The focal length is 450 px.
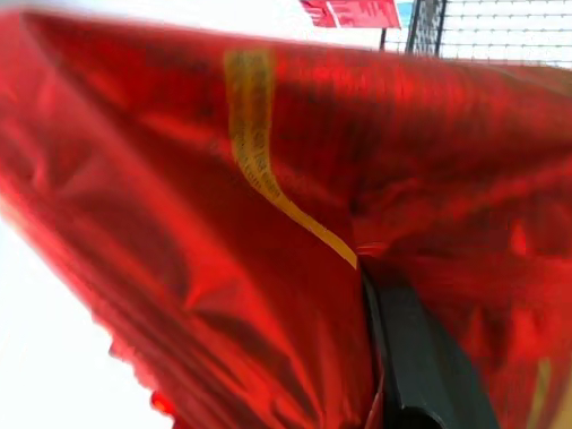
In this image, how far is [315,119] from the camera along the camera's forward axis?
0.076 metres

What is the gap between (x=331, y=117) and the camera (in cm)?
7.6

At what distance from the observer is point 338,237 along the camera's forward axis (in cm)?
8.5

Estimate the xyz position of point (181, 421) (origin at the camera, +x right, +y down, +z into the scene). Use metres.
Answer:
(-0.017, 0.034, 0.072)

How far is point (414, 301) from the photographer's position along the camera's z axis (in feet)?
0.253

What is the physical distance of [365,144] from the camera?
82 mm

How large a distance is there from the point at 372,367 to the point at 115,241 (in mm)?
44

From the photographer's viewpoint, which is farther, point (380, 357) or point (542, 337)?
point (542, 337)

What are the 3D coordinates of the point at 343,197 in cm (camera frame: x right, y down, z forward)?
(1.1, -0.3, 8.9)

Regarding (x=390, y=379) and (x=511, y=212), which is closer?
(x=390, y=379)

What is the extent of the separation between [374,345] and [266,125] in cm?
3.9

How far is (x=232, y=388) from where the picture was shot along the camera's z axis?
0.069 metres

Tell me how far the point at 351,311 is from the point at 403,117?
0.036 m

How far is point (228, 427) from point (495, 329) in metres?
0.063

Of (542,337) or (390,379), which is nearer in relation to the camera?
(390,379)

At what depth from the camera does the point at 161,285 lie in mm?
68

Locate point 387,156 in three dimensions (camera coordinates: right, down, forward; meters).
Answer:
(0.019, -0.011, 0.086)

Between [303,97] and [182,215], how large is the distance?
2.7cm

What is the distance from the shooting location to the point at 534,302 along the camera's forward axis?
0.101m

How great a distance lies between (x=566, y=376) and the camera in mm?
104
